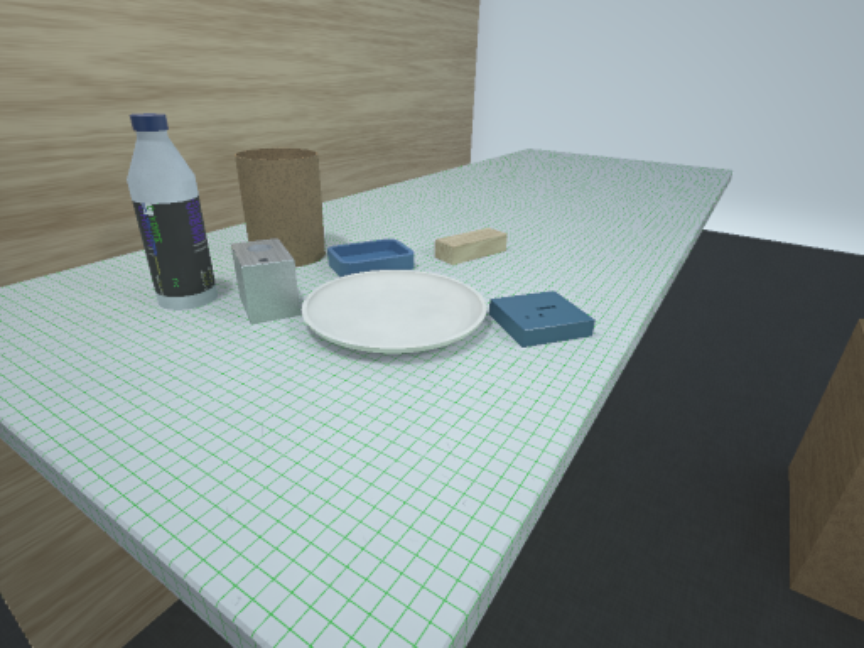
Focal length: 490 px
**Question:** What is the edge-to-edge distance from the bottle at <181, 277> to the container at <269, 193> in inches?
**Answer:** 3.3

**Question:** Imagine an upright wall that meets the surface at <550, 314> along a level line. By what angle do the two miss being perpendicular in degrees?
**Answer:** 1

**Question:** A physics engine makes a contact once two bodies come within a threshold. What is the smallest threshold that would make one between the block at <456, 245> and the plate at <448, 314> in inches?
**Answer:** 3.0

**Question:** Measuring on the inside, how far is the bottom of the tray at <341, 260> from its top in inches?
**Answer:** 0.6

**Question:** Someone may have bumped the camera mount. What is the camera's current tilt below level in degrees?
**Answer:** 27

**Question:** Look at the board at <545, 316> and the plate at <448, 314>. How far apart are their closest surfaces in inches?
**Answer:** 0.2

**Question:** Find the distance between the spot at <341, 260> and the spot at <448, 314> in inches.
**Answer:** 6.5

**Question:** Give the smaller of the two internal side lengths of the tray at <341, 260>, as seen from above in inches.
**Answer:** 2.4

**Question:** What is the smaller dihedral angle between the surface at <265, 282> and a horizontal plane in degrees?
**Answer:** 90

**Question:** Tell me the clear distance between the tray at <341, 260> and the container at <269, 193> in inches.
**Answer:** 0.6

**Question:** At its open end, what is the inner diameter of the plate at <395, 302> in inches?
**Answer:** 7.0

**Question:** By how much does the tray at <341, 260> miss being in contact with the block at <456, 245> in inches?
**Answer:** 1.6

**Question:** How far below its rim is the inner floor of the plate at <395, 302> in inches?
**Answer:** 0.6

